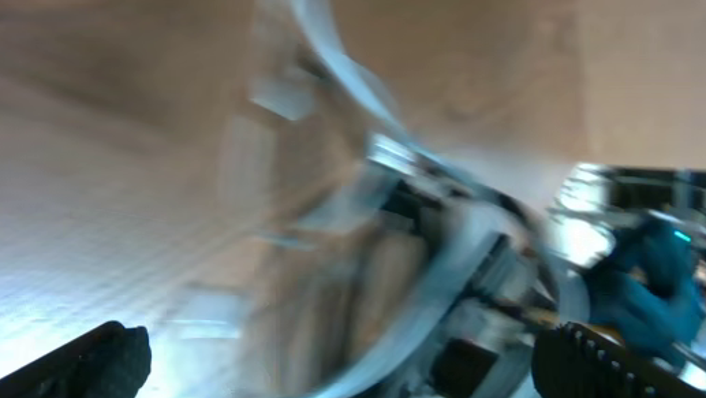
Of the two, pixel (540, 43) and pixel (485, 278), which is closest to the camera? pixel (485, 278)
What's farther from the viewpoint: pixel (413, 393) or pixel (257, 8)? pixel (413, 393)
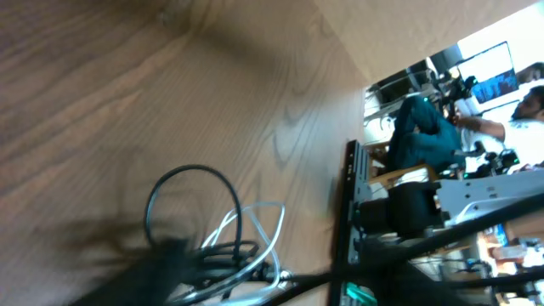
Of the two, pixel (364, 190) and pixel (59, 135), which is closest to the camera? pixel (59, 135)
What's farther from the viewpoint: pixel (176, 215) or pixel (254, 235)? pixel (254, 235)
